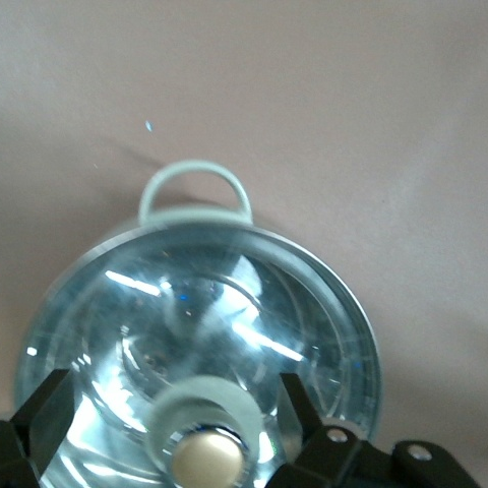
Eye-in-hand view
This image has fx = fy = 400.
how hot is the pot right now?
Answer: Can't tell its temperature from a photo.
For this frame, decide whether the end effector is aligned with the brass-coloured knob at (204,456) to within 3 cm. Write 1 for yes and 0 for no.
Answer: 0
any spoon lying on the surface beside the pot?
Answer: No, none in view.
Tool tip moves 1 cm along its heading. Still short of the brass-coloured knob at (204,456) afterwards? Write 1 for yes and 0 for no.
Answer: 1
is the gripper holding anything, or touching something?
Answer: The jaws are open on either side of the lid's knob, but I can't tell if they're touching it.
